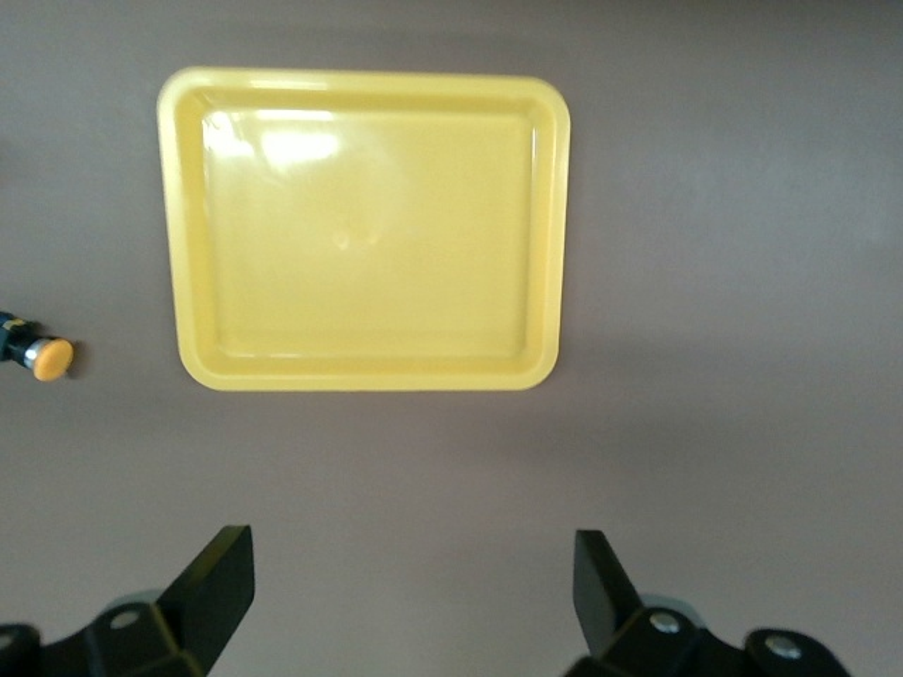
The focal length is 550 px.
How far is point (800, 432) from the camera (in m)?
0.56
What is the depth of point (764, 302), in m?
0.53
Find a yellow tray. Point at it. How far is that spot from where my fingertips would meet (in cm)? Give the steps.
Where the fingertips would meet: at (419, 539), depth ≈ 16.4 cm
Yellow tray: at (364, 219), depth ≈ 49.1 cm
Ahead = object depth - fingertip depth = 49.1 - 16.4 = 32.7 cm
Right of the fingertips ≈ -7.0 cm
Down from the fingertips ≈ -16.9 cm
Total distance = √(ahead² + right² + down²) = √(32.7² + (-7.0)² + (-16.9)²) = 37.5 cm
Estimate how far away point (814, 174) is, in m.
0.51
